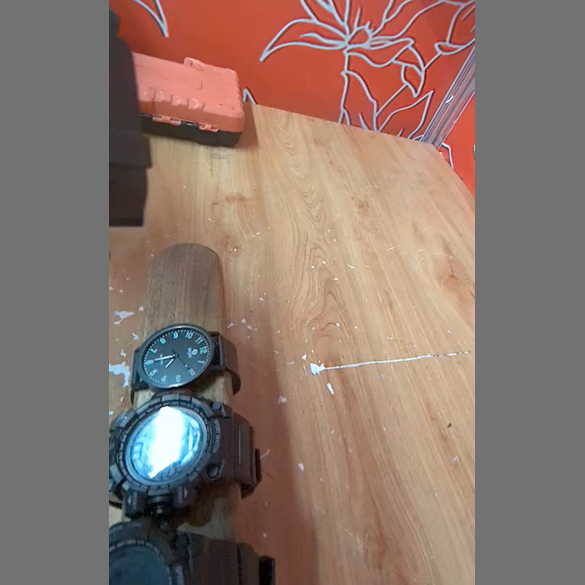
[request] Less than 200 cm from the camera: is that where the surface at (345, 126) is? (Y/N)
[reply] Y
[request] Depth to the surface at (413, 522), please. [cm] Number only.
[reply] 28.6
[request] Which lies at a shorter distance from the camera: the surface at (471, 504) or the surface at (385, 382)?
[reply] surface at (471, 504)
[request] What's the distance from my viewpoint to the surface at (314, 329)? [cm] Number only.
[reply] 36.6
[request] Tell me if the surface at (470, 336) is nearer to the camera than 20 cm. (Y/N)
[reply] N
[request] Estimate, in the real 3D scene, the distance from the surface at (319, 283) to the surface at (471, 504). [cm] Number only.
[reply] 21.9
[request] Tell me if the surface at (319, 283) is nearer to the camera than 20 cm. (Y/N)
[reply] N
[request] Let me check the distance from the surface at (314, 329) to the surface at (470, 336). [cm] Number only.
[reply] 17.6
